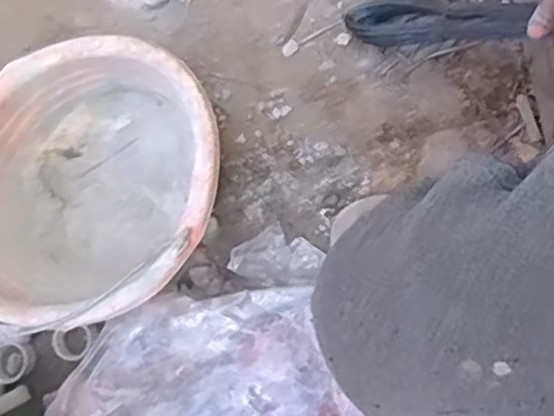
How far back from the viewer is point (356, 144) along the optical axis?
2.519 feet

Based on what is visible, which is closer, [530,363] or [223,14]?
[530,363]

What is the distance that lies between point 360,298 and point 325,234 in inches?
18.83

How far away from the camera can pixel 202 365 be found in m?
0.710

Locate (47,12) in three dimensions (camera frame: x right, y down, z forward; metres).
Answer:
(-0.265, -0.235, 0.866)

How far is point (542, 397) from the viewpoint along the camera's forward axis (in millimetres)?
280

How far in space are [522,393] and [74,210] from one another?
0.591 meters

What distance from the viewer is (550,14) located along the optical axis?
0.540 m

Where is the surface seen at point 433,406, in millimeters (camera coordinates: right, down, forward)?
(64, 79, 282)

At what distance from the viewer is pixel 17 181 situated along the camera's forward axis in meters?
0.747

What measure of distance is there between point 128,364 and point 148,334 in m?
0.035

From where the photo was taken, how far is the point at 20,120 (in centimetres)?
70.8

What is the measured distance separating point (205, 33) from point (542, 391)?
24.90 inches

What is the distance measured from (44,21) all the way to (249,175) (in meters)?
0.312

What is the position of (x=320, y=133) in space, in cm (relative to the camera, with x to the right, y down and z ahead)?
(5.2, -8.4, 78.0)

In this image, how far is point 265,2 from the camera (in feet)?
2.649

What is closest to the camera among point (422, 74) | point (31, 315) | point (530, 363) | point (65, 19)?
point (530, 363)

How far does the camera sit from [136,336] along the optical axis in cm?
70.8

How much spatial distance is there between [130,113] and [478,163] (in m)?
0.496

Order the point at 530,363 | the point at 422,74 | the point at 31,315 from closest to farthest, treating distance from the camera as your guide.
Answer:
the point at 530,363 → the point at 31,315 → the point at 422,74

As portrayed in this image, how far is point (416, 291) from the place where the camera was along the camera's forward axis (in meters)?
0.278

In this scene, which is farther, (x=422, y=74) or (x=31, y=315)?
(x=422, y=74)
